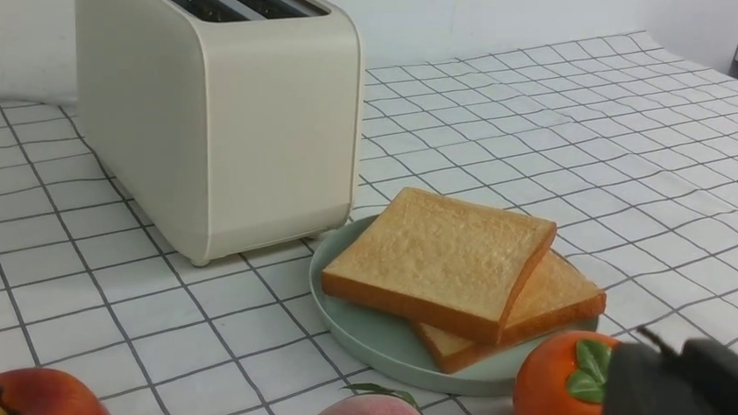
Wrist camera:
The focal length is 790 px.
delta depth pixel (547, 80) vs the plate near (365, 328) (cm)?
56.3 centimetres
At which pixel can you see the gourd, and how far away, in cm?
No gourd in view, so I can't say.
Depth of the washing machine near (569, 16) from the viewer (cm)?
I can't answer that: there isn't a washing machine in the photo.
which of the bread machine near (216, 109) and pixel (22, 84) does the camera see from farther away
pixel (22, 84)
